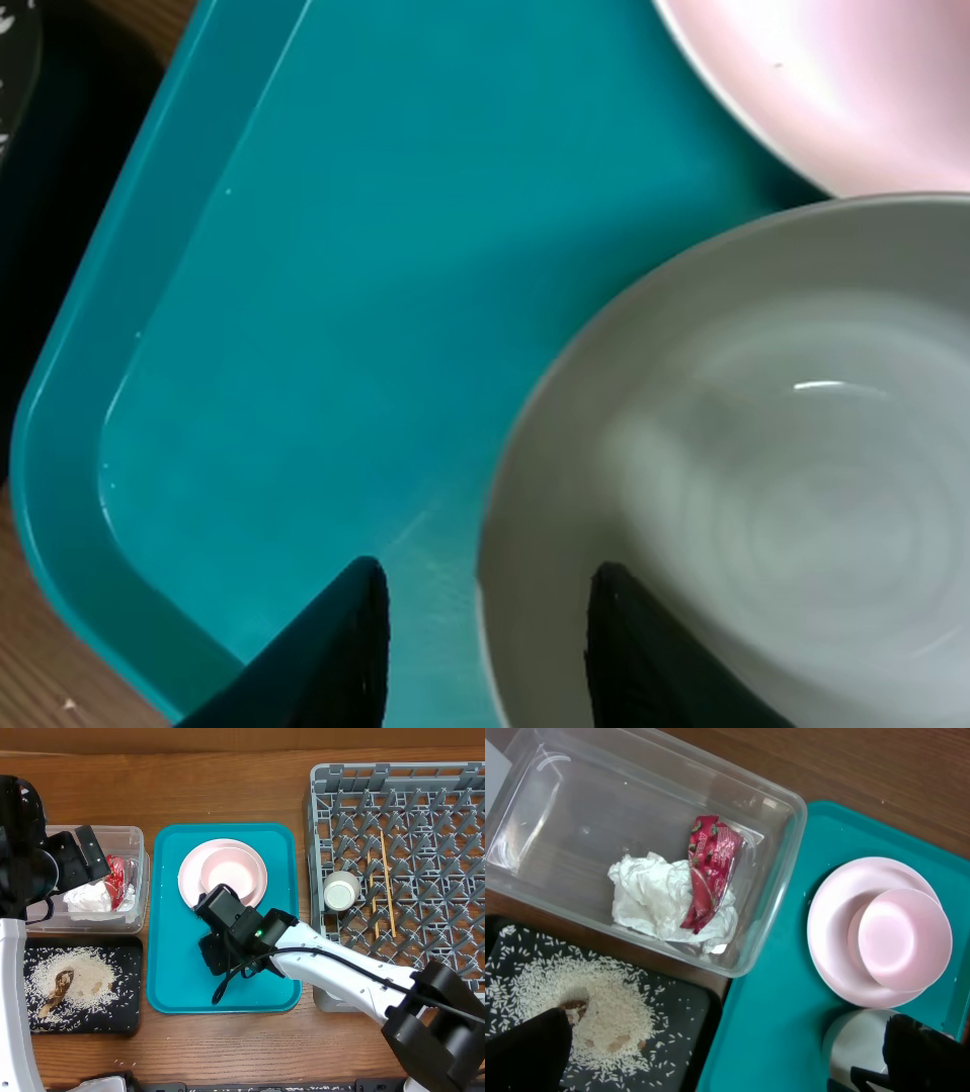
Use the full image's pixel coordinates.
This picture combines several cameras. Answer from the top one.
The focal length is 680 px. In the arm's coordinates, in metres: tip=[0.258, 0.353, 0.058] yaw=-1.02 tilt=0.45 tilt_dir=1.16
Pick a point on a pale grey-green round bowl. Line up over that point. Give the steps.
Pale grey-green round bowl: at (828, 477)
Spot straight below the gripper: (527, 531)
Offset right in the picture ≈ 0.054 m
Offset up in the picture ≈ 0.008 m
Picture right, in the arm's axes = (cos(yaw), sin(yaw)) = (cos(-1.02), sin(-1.02)) = (0.523, -0.852)
Picture up, in the arm's axes = (-sin(yaw), cos(yaw)) = (0.852, 0.523)
Move = offset right * picture right + offset up * picture up = 0.054 * (0.523, -0.852) + 0.008 * (0.852, 0.523) = (0.035, -0.042) m
New position = tip + move = (0.258, 0.353) + (0.035, -0.042) = (0.293, 0.311) m
Length of the move = sqrt(0.035^2 + (-0.042)^2) = 0.055 m
Lined up before moving (within 0.02 m)? 0.055 >= 0.02, so no
